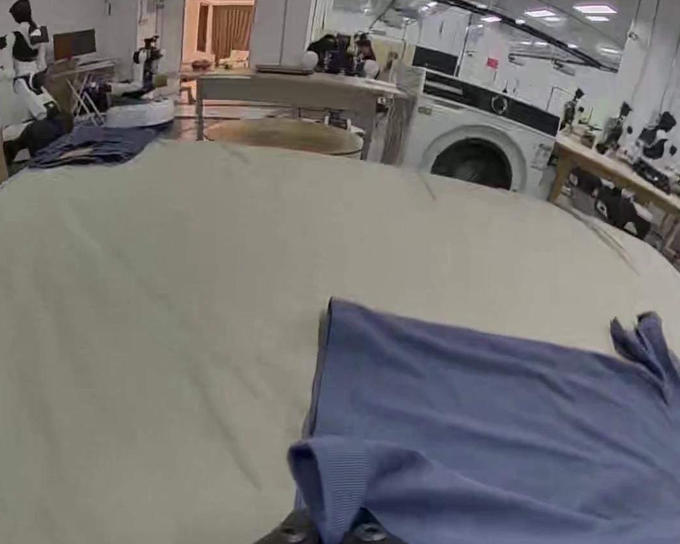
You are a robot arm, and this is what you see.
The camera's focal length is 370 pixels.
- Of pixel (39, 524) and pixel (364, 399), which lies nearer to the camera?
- Pixel (39, 524)
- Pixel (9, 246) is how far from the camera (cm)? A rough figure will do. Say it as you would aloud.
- Thirty-nine centimetres
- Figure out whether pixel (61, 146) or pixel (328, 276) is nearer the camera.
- Pixel (328, 276)
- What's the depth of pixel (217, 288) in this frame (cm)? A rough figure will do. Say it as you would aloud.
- Thirty-nine centimetres
